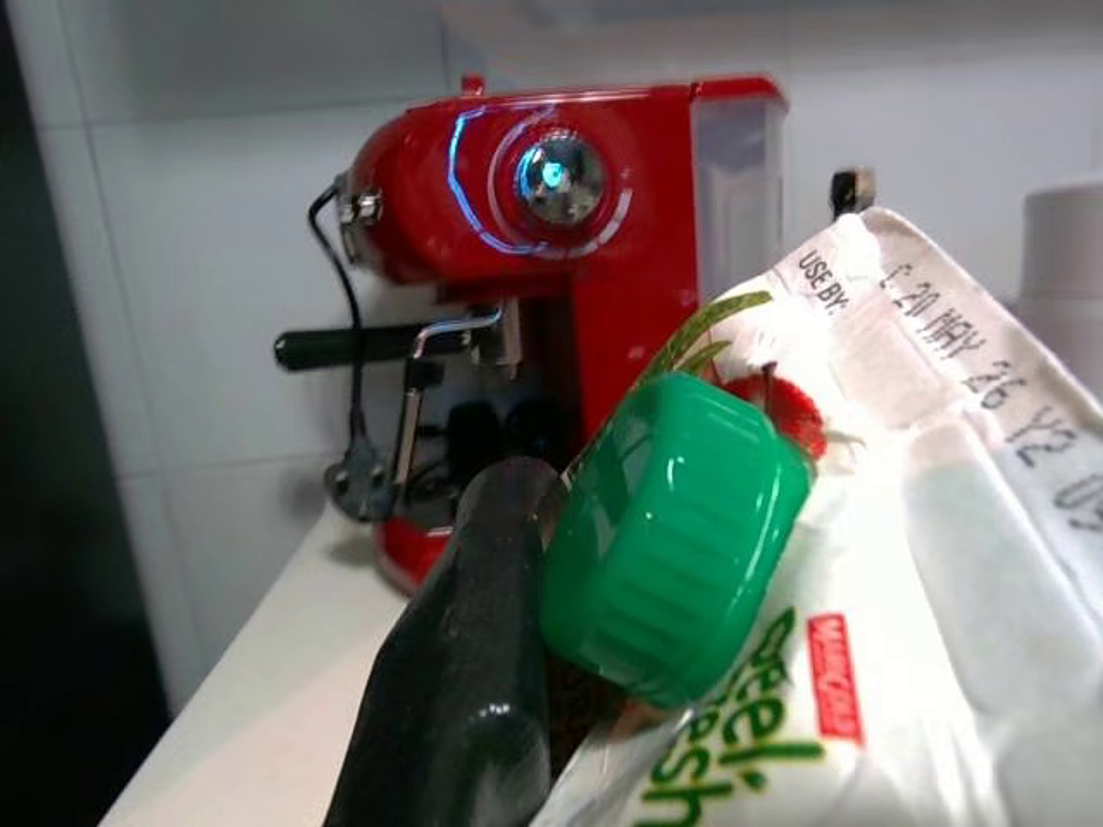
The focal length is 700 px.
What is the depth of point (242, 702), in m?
0.33
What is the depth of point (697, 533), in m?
0.06
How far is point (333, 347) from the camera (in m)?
0.45
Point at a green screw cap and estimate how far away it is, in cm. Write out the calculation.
Position in the image: (673, 533)
Edge pixels: (602, 674), (740, 398)
Size in pixels = sqrt((740 - 602)^2 + (674 - 398)^2) = 309 px
Physical size ≈ 2.8 cm
Distance = focal length * physical size / size in pixels = 700 * 2.8 / 309 = 6.3 cm
